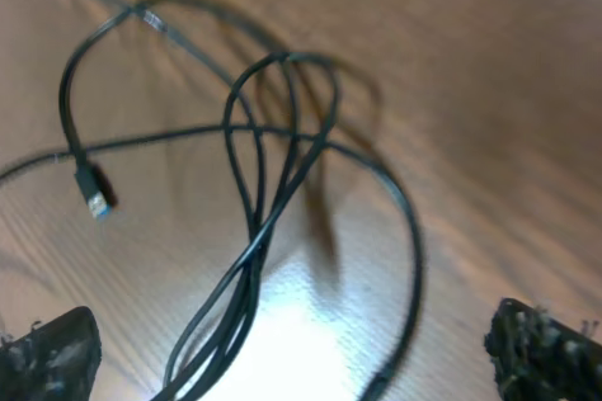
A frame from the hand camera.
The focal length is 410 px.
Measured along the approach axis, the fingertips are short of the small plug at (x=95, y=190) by 19.5 cm.
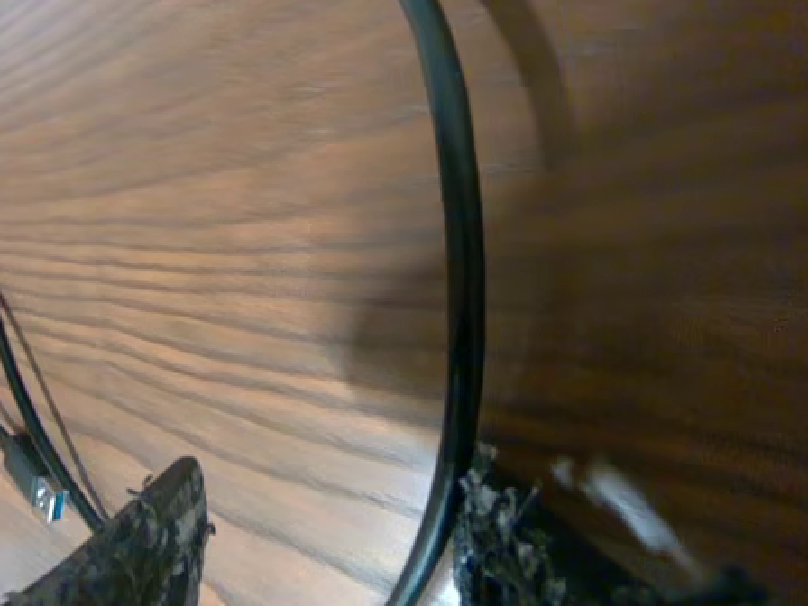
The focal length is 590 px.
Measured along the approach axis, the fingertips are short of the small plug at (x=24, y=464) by 10.3 cm.
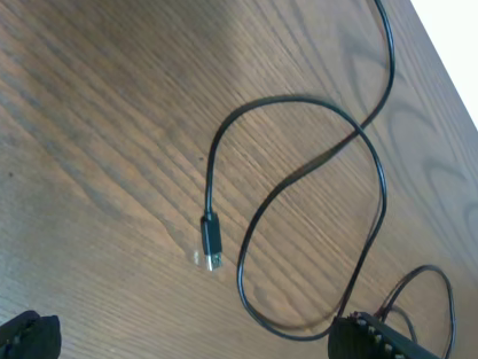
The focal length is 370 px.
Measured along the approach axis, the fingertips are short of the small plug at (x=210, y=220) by 18.6 cm.
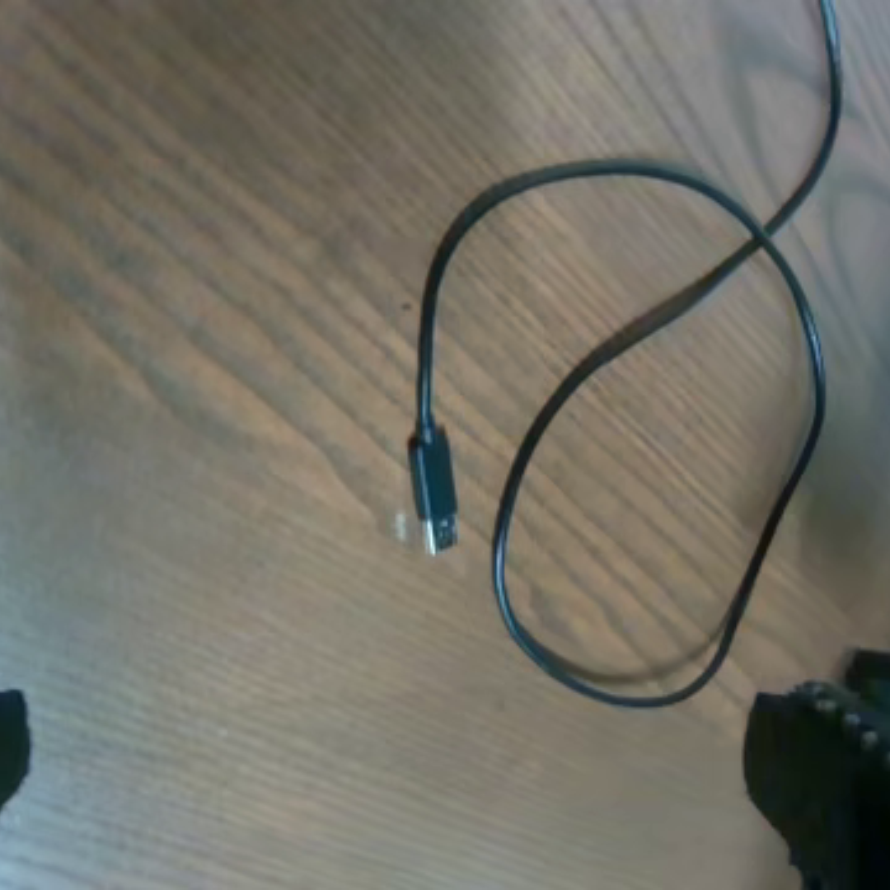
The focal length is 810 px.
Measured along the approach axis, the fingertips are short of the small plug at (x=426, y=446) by 18.5 cm.
